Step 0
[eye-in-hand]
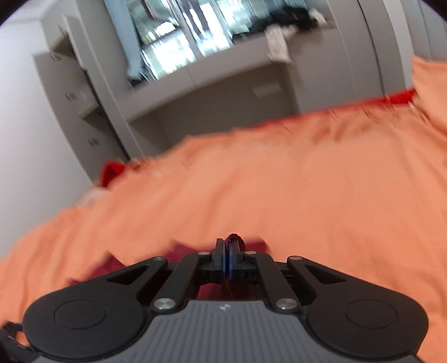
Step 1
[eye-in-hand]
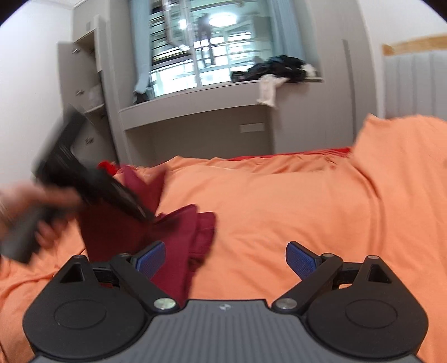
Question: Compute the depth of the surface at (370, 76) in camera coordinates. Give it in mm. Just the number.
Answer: 1290

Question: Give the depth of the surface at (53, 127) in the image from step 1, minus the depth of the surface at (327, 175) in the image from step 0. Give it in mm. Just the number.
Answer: 1106

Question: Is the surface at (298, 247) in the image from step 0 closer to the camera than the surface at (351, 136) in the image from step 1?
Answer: Yes

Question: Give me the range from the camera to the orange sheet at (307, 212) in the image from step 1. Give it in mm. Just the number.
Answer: 344

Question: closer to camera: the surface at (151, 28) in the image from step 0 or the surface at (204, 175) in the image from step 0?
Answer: surface at (204, 175) in the image from step 0

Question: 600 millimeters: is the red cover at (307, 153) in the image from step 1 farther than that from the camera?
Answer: Yes

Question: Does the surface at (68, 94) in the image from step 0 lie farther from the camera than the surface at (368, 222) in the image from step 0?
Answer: Yes

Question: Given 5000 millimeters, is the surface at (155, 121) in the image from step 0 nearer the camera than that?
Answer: Yes

